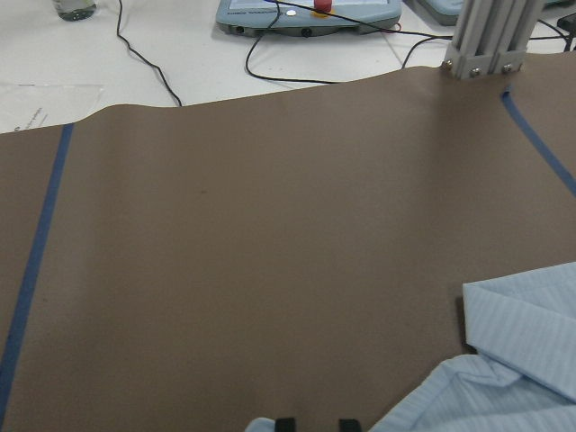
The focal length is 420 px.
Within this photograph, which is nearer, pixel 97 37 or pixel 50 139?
pixel 50 139

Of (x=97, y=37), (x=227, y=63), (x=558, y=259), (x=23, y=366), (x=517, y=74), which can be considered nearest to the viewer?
(x=23, y=366)

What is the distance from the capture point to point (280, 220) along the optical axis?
0.31m

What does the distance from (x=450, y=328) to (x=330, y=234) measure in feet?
0.32

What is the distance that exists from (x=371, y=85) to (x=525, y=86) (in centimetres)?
14.3

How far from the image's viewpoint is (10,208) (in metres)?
0.33

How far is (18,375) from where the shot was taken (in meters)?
0.24

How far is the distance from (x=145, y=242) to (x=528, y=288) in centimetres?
25.7

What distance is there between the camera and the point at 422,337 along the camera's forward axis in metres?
0.25

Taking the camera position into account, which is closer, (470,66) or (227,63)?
(470,66)

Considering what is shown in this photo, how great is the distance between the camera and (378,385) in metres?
0.23

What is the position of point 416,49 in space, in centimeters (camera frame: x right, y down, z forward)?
(19.7, -26.1, 64.4)

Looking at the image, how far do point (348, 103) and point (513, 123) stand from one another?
0.473 feet

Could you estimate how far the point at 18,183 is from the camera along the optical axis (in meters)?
0.34

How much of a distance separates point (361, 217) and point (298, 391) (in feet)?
0.43

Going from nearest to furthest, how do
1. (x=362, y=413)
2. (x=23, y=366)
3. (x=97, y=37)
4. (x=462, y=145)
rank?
(x=362, y=413)
(x=23, y=366)
(x=462, y=145)
(x=97, y=37)

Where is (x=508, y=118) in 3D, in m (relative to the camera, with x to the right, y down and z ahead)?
(0.194, -0.088, 0.369)

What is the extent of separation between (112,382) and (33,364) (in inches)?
2.01

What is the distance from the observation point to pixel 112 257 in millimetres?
291

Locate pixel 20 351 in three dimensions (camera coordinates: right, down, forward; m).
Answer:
(-0.162, 0.080, 0.251)

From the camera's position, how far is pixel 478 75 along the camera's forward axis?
39.4 centimetres

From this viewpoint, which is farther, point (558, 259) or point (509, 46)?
point (509, 46)

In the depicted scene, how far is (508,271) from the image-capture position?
27.2cm
